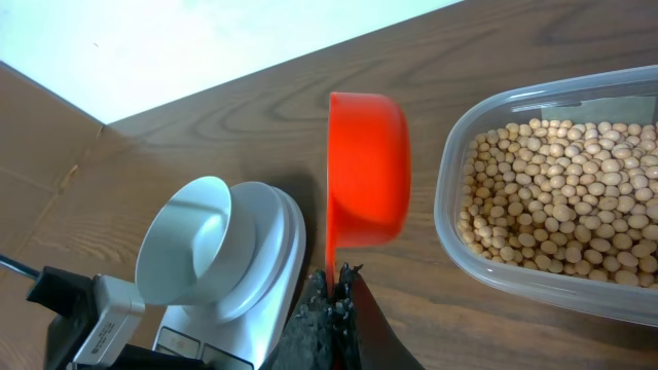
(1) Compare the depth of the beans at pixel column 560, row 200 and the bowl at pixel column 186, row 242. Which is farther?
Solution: The bowl.
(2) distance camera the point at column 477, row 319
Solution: Roughly 0.212 m.
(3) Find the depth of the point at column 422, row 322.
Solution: Roughly 0.229 m.
